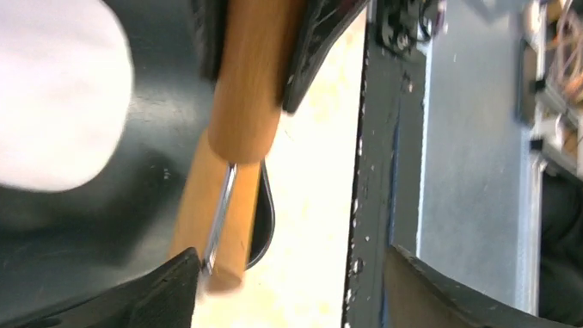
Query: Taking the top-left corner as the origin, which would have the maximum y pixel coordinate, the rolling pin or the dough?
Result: The rolling pin.
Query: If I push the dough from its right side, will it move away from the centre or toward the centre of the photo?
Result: Away from the centre.
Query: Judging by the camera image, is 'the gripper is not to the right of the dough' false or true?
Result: False.
